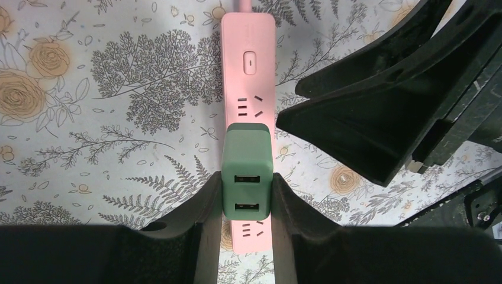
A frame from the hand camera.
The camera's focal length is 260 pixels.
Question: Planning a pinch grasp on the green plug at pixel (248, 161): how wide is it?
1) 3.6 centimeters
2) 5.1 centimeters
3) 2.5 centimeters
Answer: 3) 2.5 centimeters

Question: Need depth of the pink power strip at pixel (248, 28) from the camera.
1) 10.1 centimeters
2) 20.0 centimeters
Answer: 2) 20.0 centimeters

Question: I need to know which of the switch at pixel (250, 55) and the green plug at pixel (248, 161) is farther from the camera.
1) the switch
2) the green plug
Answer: 1) the switch

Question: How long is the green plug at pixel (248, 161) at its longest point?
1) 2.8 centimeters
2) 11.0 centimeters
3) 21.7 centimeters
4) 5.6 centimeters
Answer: 4) 5.6 centimeters

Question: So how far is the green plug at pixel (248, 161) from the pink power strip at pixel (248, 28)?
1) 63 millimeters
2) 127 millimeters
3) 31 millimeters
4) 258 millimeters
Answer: 2) 127 millimeters

